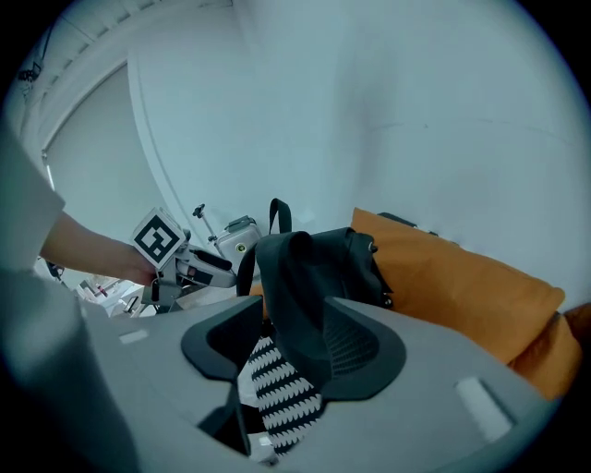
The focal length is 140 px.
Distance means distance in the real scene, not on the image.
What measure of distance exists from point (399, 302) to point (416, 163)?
0.367 meters

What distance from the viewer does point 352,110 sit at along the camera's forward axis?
15.40 inches

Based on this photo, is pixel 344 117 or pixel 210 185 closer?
pixel 344 117

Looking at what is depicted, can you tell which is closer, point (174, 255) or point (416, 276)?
point (174, 255)

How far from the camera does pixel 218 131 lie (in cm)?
84.2

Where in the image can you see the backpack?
[314, 268]

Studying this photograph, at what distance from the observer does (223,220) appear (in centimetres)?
113.6

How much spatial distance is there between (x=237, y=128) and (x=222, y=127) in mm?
122

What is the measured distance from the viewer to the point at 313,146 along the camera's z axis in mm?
728

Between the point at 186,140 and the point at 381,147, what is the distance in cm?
124.9

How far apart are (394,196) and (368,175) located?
0.133m

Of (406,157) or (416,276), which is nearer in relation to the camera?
(416,276)

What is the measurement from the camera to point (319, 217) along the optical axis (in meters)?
1.089

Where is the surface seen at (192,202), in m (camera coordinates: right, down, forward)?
(-0.850, -0.249, 0.985)

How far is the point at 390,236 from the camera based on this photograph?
0.311 meters

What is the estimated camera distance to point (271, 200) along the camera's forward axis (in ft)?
3.969

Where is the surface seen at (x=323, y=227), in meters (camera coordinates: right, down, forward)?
(0.220, -0.042, 1.080)

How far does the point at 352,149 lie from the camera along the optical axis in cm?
49.5
